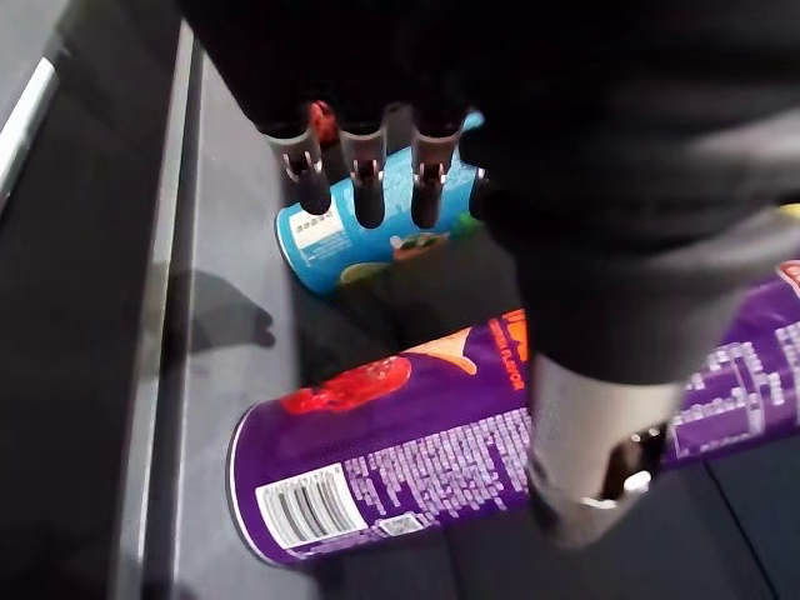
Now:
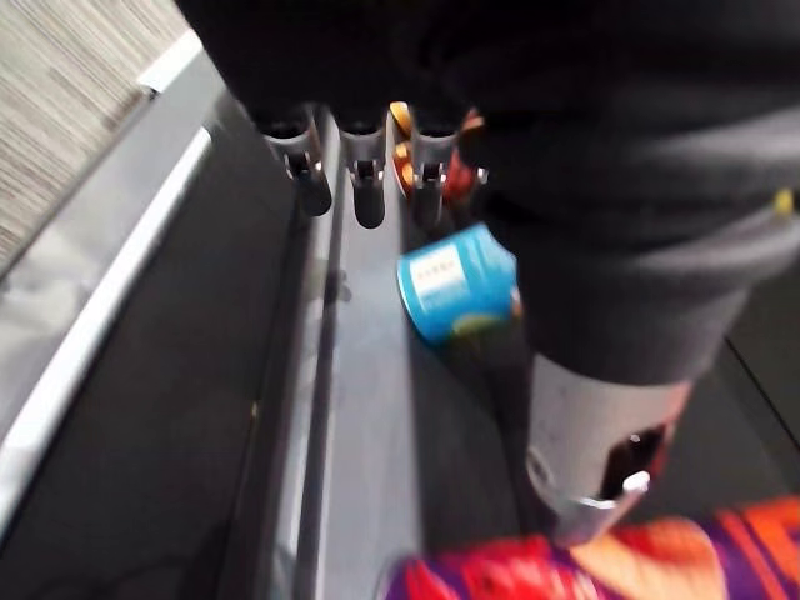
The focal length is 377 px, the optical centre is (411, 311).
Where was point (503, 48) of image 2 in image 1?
on the gripper
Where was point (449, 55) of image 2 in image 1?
on the gripper
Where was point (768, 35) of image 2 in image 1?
on the gripper
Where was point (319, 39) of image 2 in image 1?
on the gripper
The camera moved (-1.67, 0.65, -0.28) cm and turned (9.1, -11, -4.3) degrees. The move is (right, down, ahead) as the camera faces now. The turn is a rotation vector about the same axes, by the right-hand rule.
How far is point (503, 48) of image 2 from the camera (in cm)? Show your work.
Match in image 1: it moves with the camera, so can't triangulate
Estimated depth: about 4.8 cm
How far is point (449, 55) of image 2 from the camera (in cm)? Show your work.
Match in image 1: it moves with the camera, so can't triangulate
Estimated depth: about 5.3 cm
